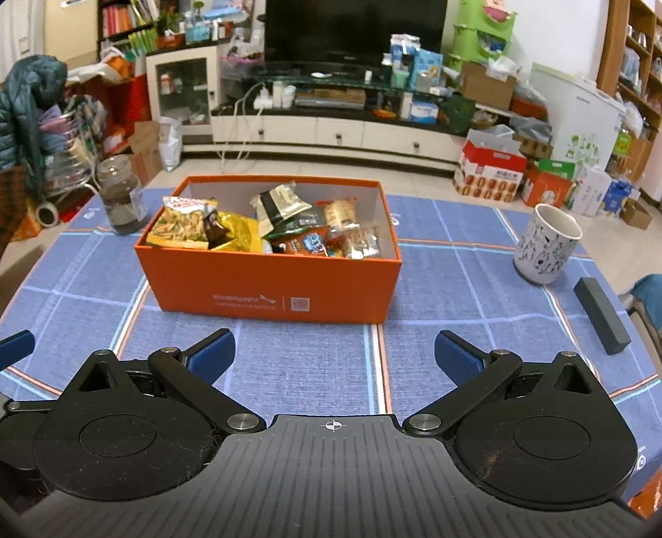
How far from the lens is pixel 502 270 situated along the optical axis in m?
0.463

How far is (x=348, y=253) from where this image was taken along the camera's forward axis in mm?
332

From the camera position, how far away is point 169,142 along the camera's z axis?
4.609ft

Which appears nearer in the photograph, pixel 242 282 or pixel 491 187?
pixel 242 282

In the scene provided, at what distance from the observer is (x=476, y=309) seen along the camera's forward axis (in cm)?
39.5

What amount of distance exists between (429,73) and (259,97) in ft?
2.937

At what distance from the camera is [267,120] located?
1.447 m

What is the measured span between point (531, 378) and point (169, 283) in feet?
1.142

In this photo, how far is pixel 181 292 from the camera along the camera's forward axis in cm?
32.5

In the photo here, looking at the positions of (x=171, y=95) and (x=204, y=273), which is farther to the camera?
(x=171, y=95)

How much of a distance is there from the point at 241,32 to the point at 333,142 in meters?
0.960

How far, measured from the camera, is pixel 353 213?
389mm

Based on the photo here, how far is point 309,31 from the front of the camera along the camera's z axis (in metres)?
1.392

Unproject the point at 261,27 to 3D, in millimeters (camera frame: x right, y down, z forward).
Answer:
(-474, -1441, 1477)

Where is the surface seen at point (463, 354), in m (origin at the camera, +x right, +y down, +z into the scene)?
(0.045, 0.033, 0.100)

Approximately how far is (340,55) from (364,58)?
139mm

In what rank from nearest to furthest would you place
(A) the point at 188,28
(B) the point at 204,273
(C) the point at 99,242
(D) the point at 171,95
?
(B) the point at 204,273 < (C) the point at 99,242 < (A) the point at 188,28 < (D) the point at 171,95

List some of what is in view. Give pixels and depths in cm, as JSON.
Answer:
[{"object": "blue checked tablecloth", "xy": [435, 257], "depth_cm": 47.3}, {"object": "orange box", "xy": [269, 286], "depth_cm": 31.6}]
